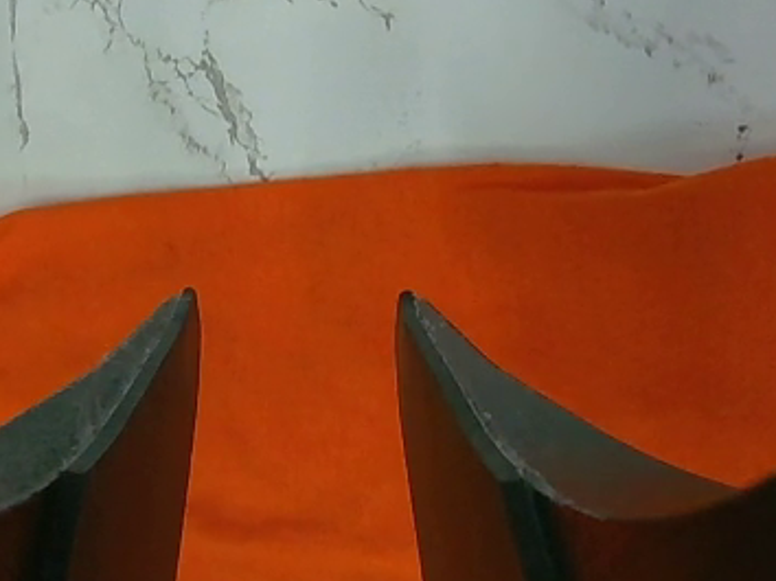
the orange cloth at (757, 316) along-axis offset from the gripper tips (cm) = 1
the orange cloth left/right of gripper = right
